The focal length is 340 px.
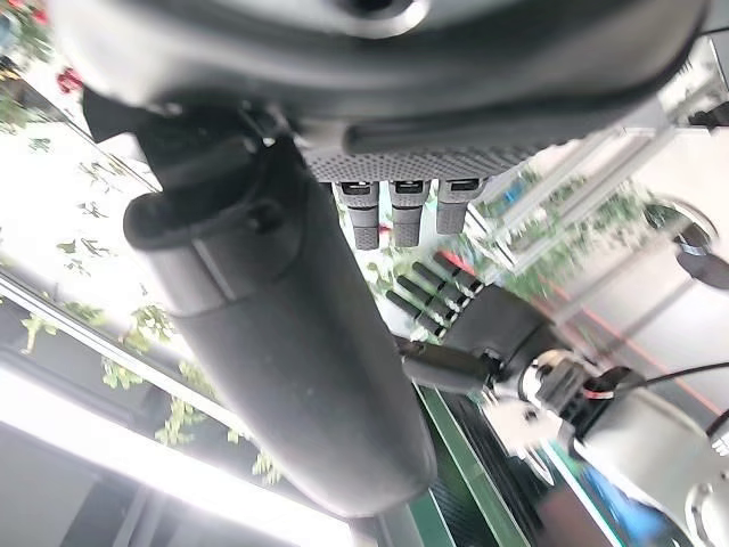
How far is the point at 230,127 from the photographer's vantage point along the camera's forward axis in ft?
0.18

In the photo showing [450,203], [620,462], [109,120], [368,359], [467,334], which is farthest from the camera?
[467,334]

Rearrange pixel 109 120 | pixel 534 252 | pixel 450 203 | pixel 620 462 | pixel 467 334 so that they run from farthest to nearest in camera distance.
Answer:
pixel 534 252 > pixel 467 334 > pixel 620 462 > pixel 450 203 > pixel 109 120

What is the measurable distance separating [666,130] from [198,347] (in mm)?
1396

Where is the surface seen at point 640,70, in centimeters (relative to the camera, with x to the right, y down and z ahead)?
(4.3, -3.3, 5.2)

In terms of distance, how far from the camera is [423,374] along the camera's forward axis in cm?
28.9

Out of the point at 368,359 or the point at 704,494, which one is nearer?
the point at 368,359

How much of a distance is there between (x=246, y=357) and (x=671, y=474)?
26.9 centimetres

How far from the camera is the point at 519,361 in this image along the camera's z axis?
0.28 metres

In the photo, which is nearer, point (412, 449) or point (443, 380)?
point (412, 449)

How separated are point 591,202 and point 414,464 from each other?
4.252 ft

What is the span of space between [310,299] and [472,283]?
11.65 inches

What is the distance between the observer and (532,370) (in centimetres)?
27.3

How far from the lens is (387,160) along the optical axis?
0.291ft

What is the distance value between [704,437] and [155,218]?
31.0 centimetres

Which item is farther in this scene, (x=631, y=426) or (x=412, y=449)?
(x=631, y=426)

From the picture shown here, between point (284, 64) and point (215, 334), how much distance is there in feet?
0.16

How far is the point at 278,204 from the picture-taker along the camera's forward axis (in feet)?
0.20

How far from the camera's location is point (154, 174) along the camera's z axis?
0.179 feet

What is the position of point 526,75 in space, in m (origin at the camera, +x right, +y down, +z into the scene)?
(0.025, -0.031, 0.052)

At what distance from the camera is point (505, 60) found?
0.170 feet

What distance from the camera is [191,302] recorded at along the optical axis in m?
0.06

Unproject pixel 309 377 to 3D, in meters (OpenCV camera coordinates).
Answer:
(-0.011, 0.019, 0.070)
